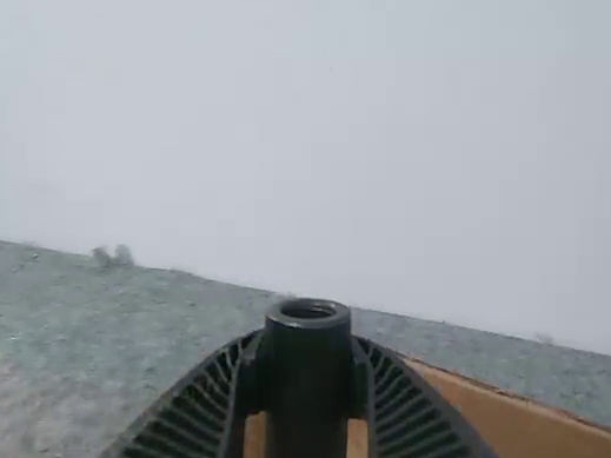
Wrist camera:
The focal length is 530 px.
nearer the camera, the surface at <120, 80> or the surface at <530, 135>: The surface at <530, 135>
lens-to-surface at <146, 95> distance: 17.3 inches
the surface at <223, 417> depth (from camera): 3.8 inches
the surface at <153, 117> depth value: 17.3 inches
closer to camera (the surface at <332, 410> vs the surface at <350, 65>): The surface at <332, 410>
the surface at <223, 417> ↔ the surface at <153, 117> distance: 15.0 inches
